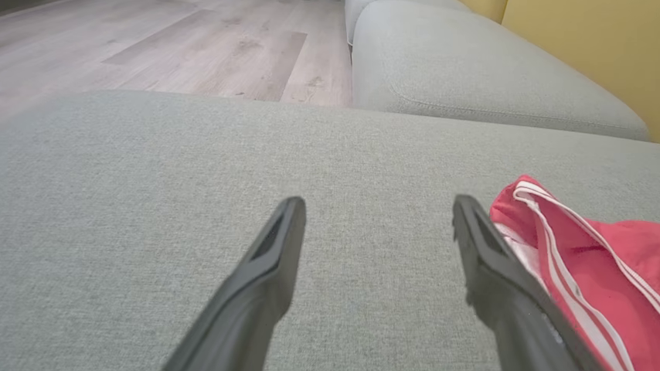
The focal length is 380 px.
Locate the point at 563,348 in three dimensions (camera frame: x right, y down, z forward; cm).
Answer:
(3.9, 2.8, 6.0)

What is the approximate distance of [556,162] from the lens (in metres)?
0.378

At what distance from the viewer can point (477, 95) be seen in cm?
65.8

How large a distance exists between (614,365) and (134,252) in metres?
0.276

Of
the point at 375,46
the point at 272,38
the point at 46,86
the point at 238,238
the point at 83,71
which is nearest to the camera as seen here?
the point at 238,238

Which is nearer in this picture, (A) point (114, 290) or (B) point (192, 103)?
(A) point (114, 290)

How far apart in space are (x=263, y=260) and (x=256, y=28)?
2429 millimetres

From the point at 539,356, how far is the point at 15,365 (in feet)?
0.780

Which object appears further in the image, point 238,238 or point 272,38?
point 272,38

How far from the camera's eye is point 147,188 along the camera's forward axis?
0.305 m

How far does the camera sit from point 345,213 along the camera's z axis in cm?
28.8

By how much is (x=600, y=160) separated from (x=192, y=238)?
428 mm

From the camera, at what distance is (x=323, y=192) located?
1.016 feet

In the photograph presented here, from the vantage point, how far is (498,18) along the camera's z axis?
1.584 meters

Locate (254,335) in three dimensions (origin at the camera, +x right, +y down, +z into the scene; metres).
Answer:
(-0.014, 0.028, 0.073)

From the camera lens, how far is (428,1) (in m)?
1.605

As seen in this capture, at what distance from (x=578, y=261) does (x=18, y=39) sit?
2.188 m

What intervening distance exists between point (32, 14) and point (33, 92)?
3.704ft

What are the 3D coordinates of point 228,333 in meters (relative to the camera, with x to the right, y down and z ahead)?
(-0.017, 0.026, 0.068)

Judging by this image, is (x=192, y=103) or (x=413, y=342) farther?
(x=192, y=103)

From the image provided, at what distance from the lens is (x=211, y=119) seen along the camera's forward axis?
41.9 centimetres

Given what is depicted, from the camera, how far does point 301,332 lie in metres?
0.212

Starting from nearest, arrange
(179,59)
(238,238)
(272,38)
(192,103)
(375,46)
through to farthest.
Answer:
(238,238), (192,103), (375,46), (179,59), (272,38)
